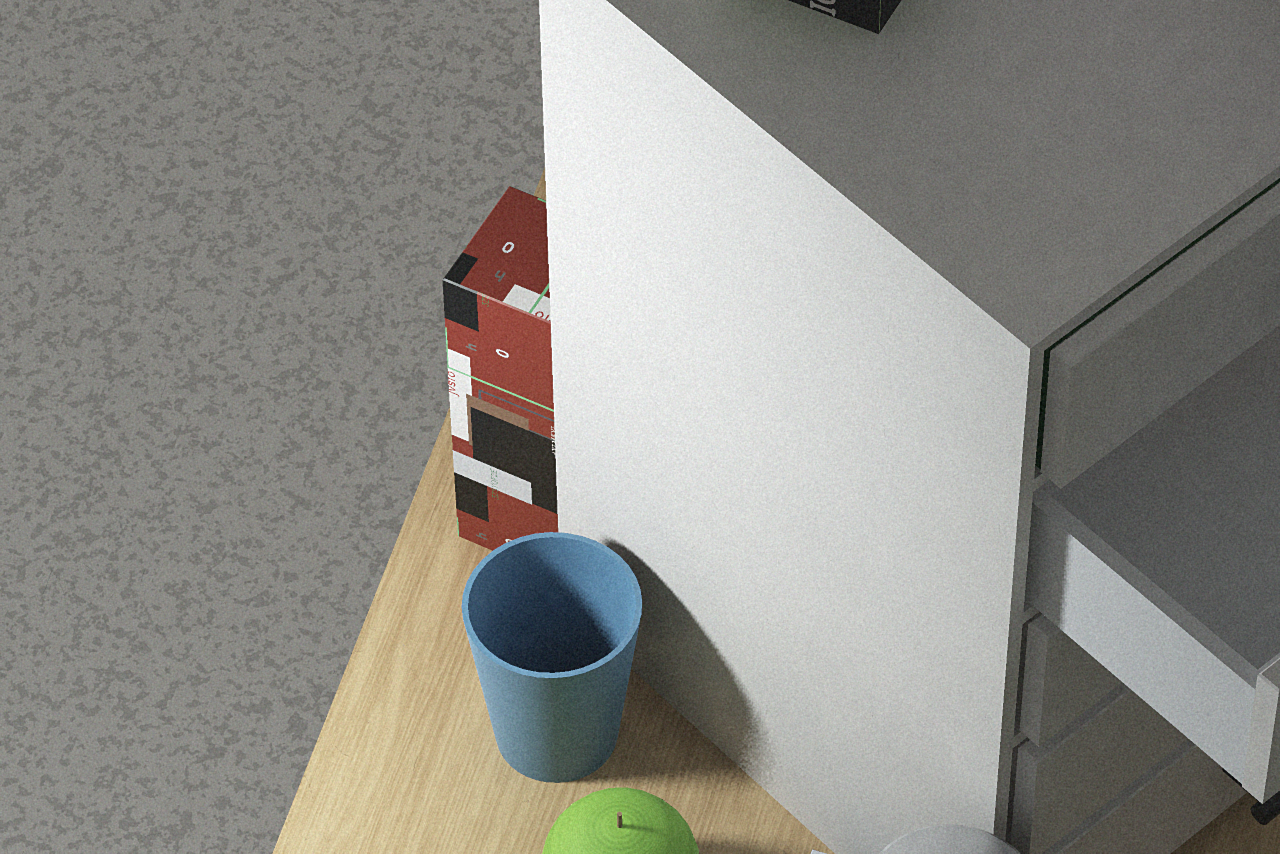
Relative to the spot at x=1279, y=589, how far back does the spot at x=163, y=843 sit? 1.30 meters
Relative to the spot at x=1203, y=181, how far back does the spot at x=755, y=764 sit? 0.39 meters
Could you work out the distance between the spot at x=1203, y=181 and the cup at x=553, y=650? 0.54 meters
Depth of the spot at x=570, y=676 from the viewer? 2.51 meters
